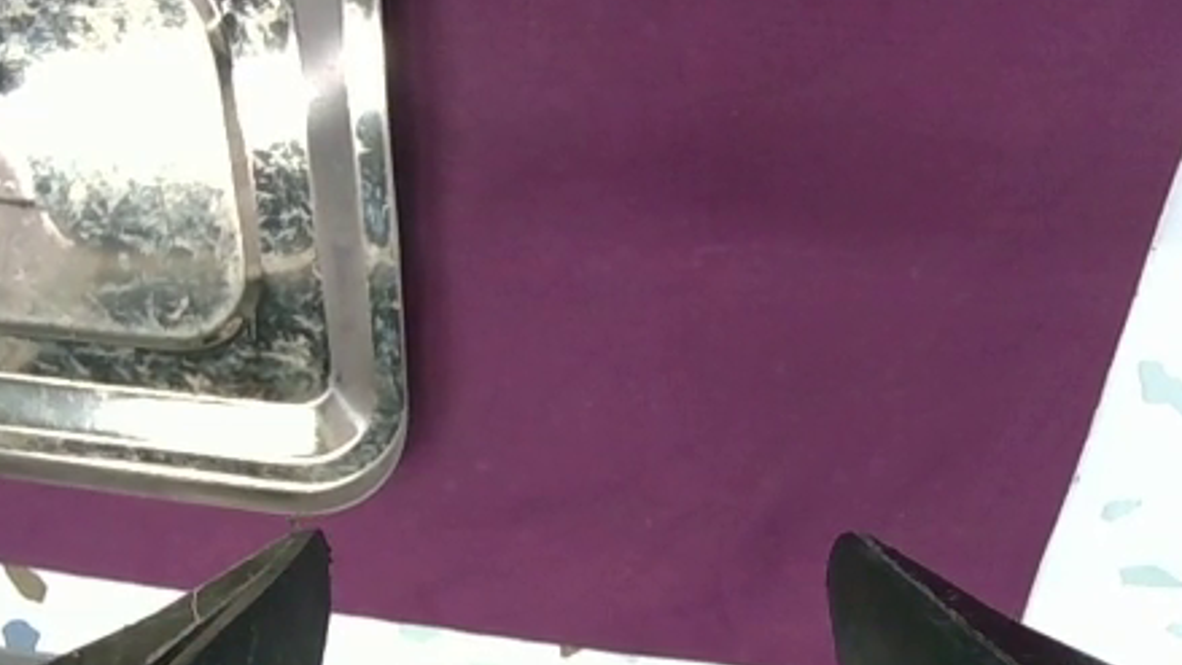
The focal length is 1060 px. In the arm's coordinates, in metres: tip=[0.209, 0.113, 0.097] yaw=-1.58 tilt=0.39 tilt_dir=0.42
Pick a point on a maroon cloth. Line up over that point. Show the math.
Maroon cloth: at (801, 65)
Where the gripper would land: (651, 310)
Offset right in the picture ≈ 0.026 m
Offset up in the picture ≈ 0.051 m
Picture right, in the arm's axes = (cos(yaw), sin(yaw)) = (cos(-1.58), sin(-1.58)) = (-0.009, -1.000)
Picture up, in the arm's axes = (-sin(yaw), cos(yaw)) = (1.000, -0.009)
Move = offset right * picture right + offset up * picture up = 0.026 * (-0.009, -1.000) + 0.051 * (1.000, -0.009) = (0.051, -0.026) m
New position = tip + move = (0.209, 0.113) + (0.051, -0.026) = (0.260, 0.087) m
Distance to move = sqrt(0.051^2 + (-0.026)^2) = 0.057 m
Lined up before the move (within 0.02 m)? 0.057 >= 0.02, so no
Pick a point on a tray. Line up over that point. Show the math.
Tray: at (47, 165)
Where the gripper would land: (651, 310)
Offset right in the picture ≈ -0.132 m
Offset up in the picture ≈ 0.027 m
Picture right, in the arm's axes = (cos(yaw), sin(yaw)) = (cos(-1.58), sin(-1.58)) = (-0.009, -1.000)
Picture up, in the arm's axes = (-sin(yaw), cos(yaw)) = (1.000, -0.009)
Move = offset right * picture right + offset up * picture up = -0.132 * (-0.009, -1.000) + 0.027 * (1.000, -0.009) = (0.028, 0.132) m
New position = tip + move = (0.209, 0.113) + (0.028, 0.132) = (0.237, 0.245) m
Distance to move = sqrt(0.028^2 + 0.132^2) = 0.135 m
Lined up before the move (within 0.02 m)? 0.135 >= 0.02, so no
